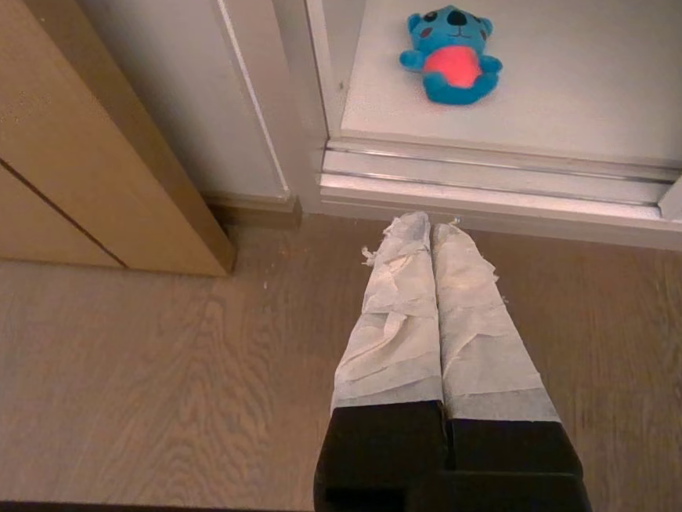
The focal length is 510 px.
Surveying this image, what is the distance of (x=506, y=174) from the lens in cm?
73.0

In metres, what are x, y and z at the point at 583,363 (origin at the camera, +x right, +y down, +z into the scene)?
(0.324, 0.143, 0.656)

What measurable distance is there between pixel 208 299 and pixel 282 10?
0.446m

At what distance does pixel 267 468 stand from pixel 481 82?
63.3 centimetres

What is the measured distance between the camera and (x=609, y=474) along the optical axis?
59.4cm

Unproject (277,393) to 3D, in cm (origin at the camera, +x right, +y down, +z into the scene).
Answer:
(-8.6, 19.0, 71.6)

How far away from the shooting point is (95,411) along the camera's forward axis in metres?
0.731

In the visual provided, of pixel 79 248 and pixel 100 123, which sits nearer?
pixel 100 123

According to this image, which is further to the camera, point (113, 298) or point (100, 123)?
point (113, 298)

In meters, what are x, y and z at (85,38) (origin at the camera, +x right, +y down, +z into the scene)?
(-0.200, -0.171, 0.415)

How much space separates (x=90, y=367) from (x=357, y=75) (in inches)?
23.90

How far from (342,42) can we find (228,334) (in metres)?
0.456

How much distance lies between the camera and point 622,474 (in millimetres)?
593

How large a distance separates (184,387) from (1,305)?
1.105 ft

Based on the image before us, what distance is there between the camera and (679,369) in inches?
25.20

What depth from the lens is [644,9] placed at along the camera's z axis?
32.50 inches

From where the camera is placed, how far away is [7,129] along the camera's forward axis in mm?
504

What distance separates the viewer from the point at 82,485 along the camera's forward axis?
0.687 m

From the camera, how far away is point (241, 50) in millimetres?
526

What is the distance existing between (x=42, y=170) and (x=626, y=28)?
88.2 cm

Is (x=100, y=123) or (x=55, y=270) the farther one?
(x=55, y=270)
